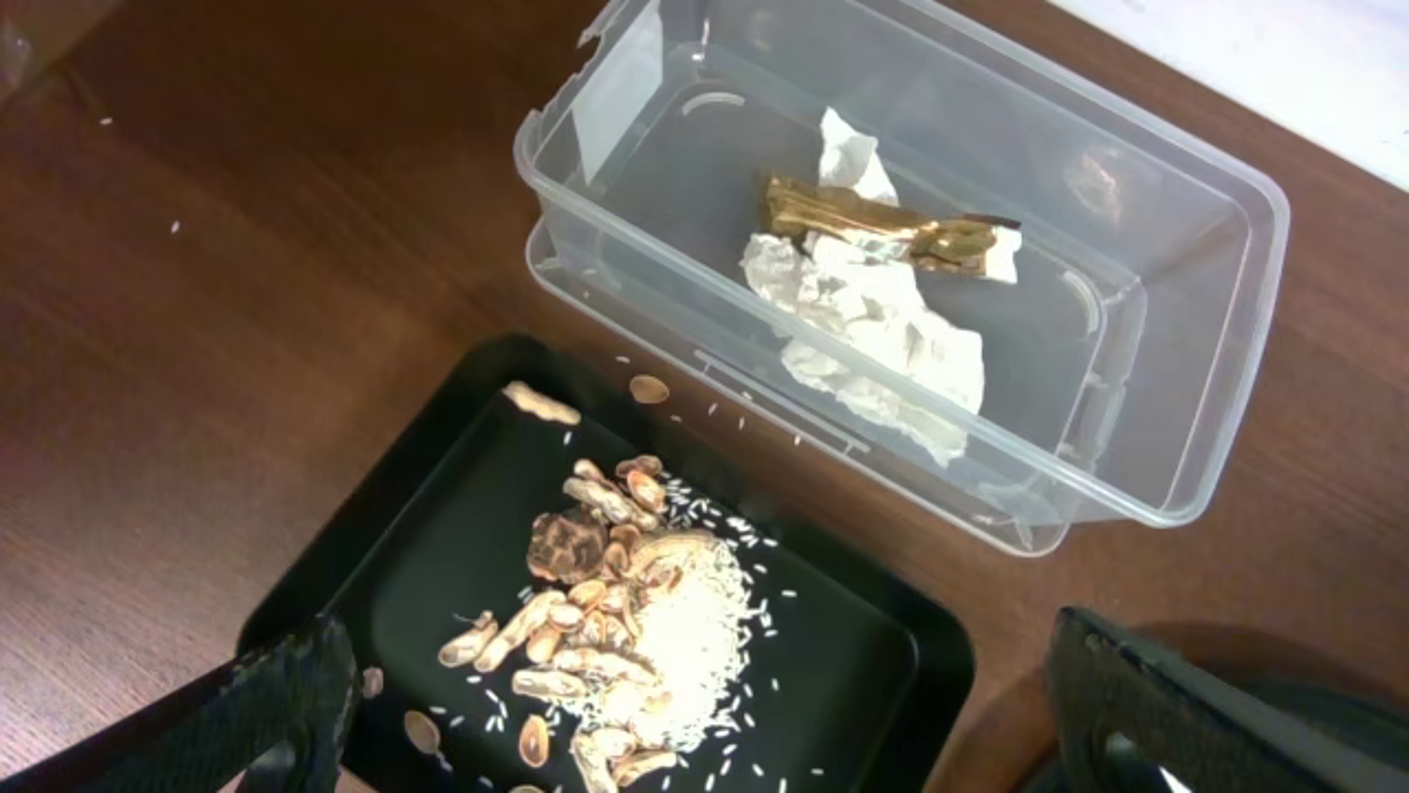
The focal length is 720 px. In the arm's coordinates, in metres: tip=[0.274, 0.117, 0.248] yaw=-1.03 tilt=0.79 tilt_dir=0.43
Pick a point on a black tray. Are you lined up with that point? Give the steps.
Black tray: pixel (397, 507)
Going straight down, the gripper lands at: (645, 644)
Gap right in the picture ≈ -0.118 m
Gap up in the picture ≈ 0.059 m
Picture right, in the arm's axes = (cos(yaw), sin(yaw)) = (cos(-1.03), sin(-1.03)) = (0.515, -0.857)
Picture up, in the arm's axes = (-sin(yaw), cos(yaw)) = (0.857, 0.515)
Move = gap right * picture right + gap up * picture up = -0.118 * (0.515, -0.857) + 0.059 * (0.857, 0.515) = (-0.010, 0.132) m
New position = tip + move = (0.274, 0.117) + (-0.010, 0.132) = (0.264, 0.249) m
Length of the move = sqrt((-0.010)^2 + 0.132^2) = 0.132 m
Lined up (within 0.02 m)? 0.132 >= 0.02, so no
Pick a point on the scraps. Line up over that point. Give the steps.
Scraps: pixel (639, 628)
Going straight down, the gripper lands at: (645, 644)
Gap right in the picture ≈ -0.003 m
Gap up in the picture ≈ 0.007 m
Picture right, in the arm's axes = (cos(yaw), sin(yaw)) = (cos(-1.03), sin(-1.03)) = (0.515, -0.857)
Picture up, in the arm's axes = (-sin(yaw), cos(yaw)) = (0.857, 0.515)
Move = gap right * picture right + gap up * picture up = -0.003 * (0.515, -0.857) + 0.007 * (0.857, 0.515) = (0.004, 0.006) m
New position = tip + move = (0.274, 0.117) + (0.004, 0.006) = (0.278, 0.123) m
Length of the move = sqrt(0.004^2 + 0.006^2) = 0.007 m
Lined up to begin with (within 0.02 m)? 0.007 < 0.02, so yes
